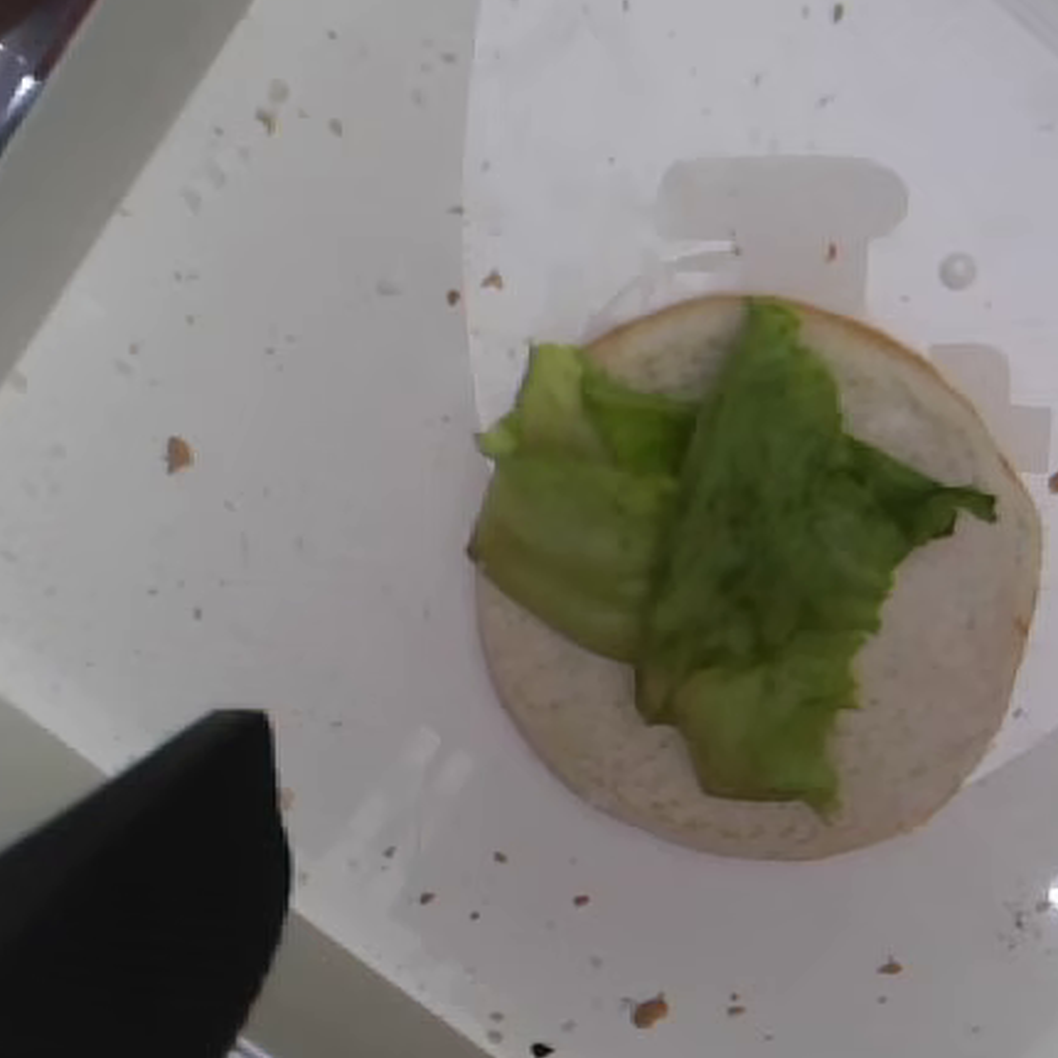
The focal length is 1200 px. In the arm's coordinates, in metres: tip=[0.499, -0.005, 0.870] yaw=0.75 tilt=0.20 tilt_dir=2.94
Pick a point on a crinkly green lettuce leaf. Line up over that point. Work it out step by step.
Crinkly green lettuce leaf: pixel (709, 549)
Spot straight below the gripper: (749, 592)
Error right in the picture ≈ -0.007 m
Error up in the picture ≈ 0.006 m
Picture right, in the arm's axes = (cos(yaw), sin(yaw)) = (cos(0.75), sin(0.75)) = (0.732, 0.682)
Picture up, in the arm's axes = (-sin(yaw), cos(yaw)) = (-0.682, 0.732)
Move = error right × picture right + error up × picture up = -0.007 × (0.732, 0.682) + 0.006 × (-0.682, 0.732) = (-0.009, 0.000) m
Goal = tip + move = (0.499, -0.005) + (-0.009, 0.000) = (0.490, -0.005) m
Length of the move = √((-0.009)² + 0.000²) = 0.009 m
Lined up before moving (within 0.02 m)? 0.009 < 0.02, so yes
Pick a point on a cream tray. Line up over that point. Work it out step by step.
Cream tray: pixel (230, 365)
Spot straight below the gripper: (749, 592)
Error right in the picture ≈ -0.094 m
Error up in the picture ≈ 0.030 m
Picture right, in the arm's axes = (cos(yaw), sin(yaw)) = (cos(0.75), sin(0.75)) = (0.732, 0.682)
Picture up, in the arm's axes = (-sin(yaw), cos(yaw)) = (-0.682, 0.732)
Move = error right × picture right + error up × picture up = -0.094 × (0.732, 0.682) + 0.030 × (-0.682, 0.732) = (-0.089, -0.042) m
Goal = tip + move = (0.499, -0.005) + (-0.089, -0.042) = (0.410, -0.047) m
Length of the move = √((-0.089)² + (-0.042)²) = 0.098 m
Lined up before moving (within 0.02 m)? 0.098 ≥ 0.02, so no
